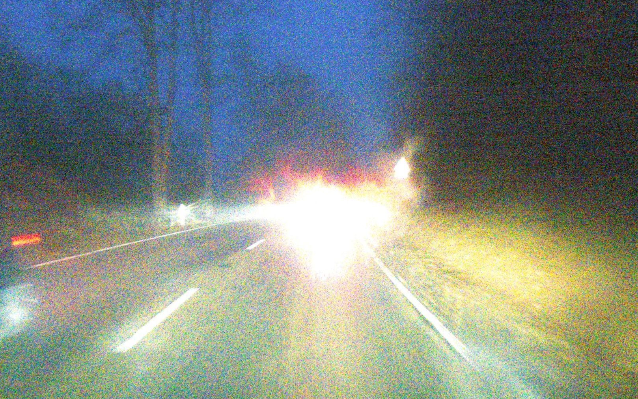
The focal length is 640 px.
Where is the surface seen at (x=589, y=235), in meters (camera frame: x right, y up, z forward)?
(3.98, -0.50, 9.39)

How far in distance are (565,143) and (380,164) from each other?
19.1m

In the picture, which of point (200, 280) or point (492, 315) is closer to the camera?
point (492, 315)

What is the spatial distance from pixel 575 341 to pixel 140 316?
194 inches

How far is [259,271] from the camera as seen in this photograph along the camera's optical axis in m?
12.7

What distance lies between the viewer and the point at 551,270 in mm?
9195

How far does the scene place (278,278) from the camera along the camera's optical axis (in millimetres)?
11812

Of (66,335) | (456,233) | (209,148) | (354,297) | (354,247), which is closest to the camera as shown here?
(66,335)

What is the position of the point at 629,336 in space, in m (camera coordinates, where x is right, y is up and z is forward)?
(3.04, -1.28, 6.28)

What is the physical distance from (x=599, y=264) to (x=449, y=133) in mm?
26473

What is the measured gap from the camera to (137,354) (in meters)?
6.34

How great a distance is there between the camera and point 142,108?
40866 millimetres

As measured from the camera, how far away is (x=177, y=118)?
41.4 meters

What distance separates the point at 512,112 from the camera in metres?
21.2

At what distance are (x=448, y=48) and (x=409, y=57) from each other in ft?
24.9

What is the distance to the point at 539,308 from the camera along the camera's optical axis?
8.19 metres

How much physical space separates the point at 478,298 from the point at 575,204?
397 centimetres

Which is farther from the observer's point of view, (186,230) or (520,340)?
(186,230)

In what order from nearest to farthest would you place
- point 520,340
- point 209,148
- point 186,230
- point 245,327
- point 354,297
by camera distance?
point 520,340
point 245,327
point 354,297
point 186,230
point 209,148

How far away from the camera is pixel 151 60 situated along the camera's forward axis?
135 feet

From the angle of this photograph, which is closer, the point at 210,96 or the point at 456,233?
the point at 456,233

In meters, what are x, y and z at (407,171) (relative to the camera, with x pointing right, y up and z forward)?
(4.78, 1.47, 34.55)

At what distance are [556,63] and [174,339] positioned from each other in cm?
1311
